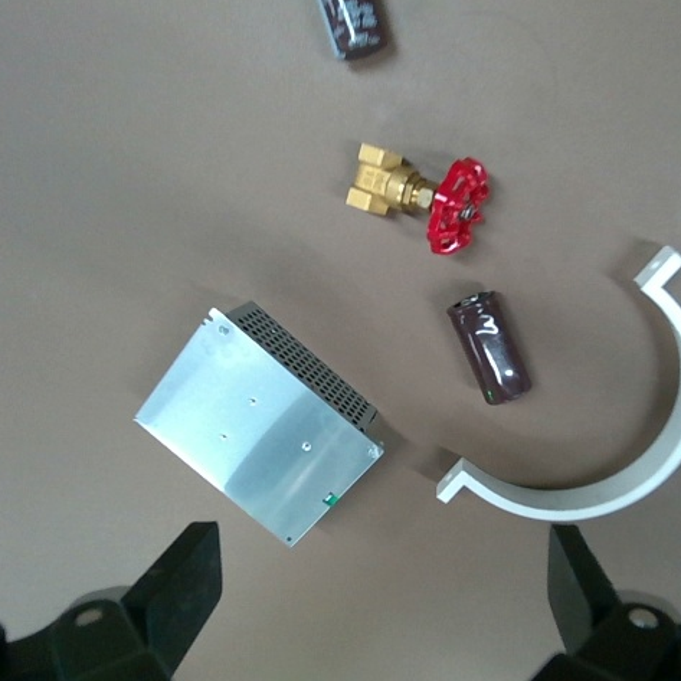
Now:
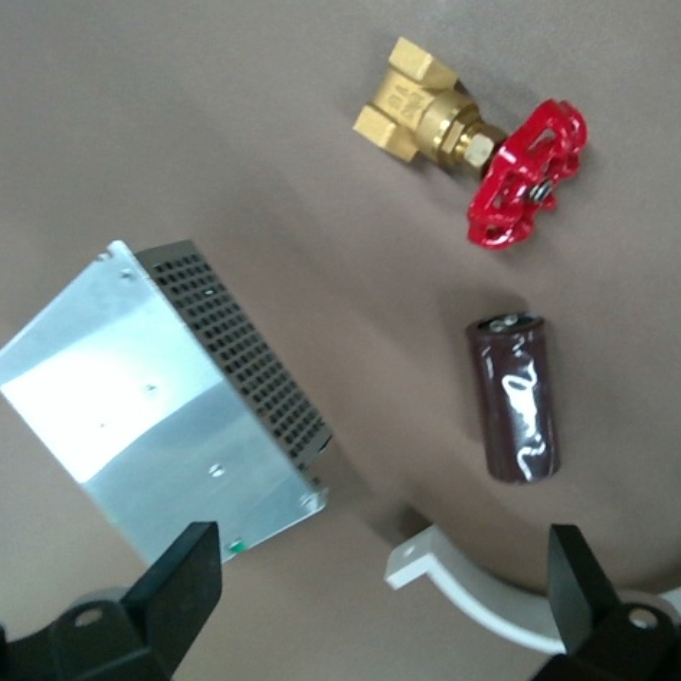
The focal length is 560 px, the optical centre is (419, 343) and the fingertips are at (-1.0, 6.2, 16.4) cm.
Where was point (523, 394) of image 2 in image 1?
[493, 341]
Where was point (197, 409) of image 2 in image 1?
[286, 407]
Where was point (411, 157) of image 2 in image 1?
[385, 212]
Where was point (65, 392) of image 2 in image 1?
[195, 420]
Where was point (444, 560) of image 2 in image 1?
[474, 476]
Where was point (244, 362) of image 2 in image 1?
[307, 370]
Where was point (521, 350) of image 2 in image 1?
[484, 312]
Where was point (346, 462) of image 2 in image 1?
[390, 428]
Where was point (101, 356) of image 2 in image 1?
[215, 389]
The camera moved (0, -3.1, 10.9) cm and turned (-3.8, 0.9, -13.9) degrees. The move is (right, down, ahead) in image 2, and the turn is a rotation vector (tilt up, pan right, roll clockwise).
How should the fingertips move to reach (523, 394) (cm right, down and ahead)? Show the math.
Match in image 1: (493, 341)
Lens distortion: small
With the camera's turn undone = (493, 341) rotated by (3.8, -0.9, 13.9) degrees = (487, 321)
Disparity in y = 321 - 394 = -73 px
Pixels from centre = 321 - 343 = -22 px
Depth = (focal length × move down - pixels from centre × move ahead) / disparity = (560 × (-3.1) - (-22) × 10.9) / (-73) = (-1736 - (-239.8)) / (-73) = -1496.2 / (-73) = 20.5 cm
Right of the camera = (x - centre x) × depth / focal length = (523 - 419) × 20.5 / 560 = 3.8 cm
Down from the camera = (y - centre y) × depth / focal length = (394 - 343) × 20.5 / 560 = 1.9 cm
From the fingertips = (right, down, depth) - fingertips = (3.8, 1.9, 20.5) - (-1.0, 6.2, 16.4) = (4.8, -4.3, 4.1) cm
Between the fingers? no
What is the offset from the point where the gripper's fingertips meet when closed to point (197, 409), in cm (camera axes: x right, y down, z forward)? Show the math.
Match in image 1: (286, 407)
Lens distortion: small
With the camera's turn undone = (286, 407) rotated by (3.8, -0.9, 13.9) degrees = (270, 335)
Disparity in y = 335 - 409 = -74 px
Pixels from centre = 335 - 343 = -8 px
Depth = (focal length × move down - pixels from centre × move ahead) / disparity = (560 × (-3.1) - (-8) × 10.9) / (-74) = (-1736 - (-87.2)) / (-74) = -1648.8 / (-74) = 22.3 cm
Right of the camera = (x - centre x) × depth / focal length = (197 - 419) × 22.3 / 560 = -8.8 cm
Down from the camera = (y - centre y) × depth / focal length = (409 - 343) × 22.3 / 560 = 2.6 cm
From the fingertips = (right, down, depth) - fingertips = (-8.8, 2.6, 22.3) - (-1.0, 6.2, 16.4) = (-7.8, -3.6, 5.9) cm
Between the fingers? no
